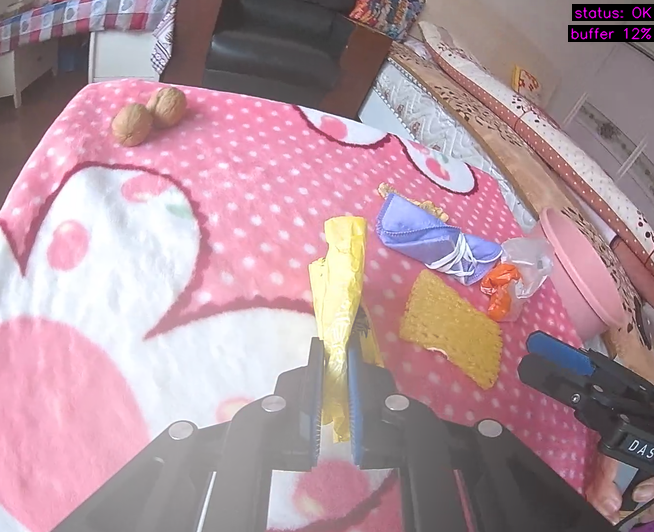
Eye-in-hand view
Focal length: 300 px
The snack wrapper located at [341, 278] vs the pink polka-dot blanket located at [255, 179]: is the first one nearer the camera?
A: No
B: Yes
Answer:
B: Yes
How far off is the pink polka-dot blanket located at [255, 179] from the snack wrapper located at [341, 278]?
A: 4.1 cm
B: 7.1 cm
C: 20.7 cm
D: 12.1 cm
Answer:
D: 12.1 cm
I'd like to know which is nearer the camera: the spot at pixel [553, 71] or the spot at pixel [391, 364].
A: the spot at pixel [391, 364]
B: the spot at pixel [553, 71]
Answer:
A: the spot at pixel [391, 364]
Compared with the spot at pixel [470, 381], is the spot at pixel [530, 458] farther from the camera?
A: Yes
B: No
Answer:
B: No
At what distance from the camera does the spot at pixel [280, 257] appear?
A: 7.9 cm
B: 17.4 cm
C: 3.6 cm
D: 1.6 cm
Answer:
B: 17.4 cm
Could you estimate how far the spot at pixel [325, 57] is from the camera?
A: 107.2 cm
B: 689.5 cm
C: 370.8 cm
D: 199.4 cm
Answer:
A: 107.2 cm
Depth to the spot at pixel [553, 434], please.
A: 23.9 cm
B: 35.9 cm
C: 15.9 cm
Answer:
C: 15.9 cm
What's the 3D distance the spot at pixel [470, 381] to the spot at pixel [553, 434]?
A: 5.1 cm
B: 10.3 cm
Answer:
B: 10.3 cm
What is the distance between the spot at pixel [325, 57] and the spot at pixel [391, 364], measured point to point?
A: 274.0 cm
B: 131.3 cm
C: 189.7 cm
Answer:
B: 131.3 cm
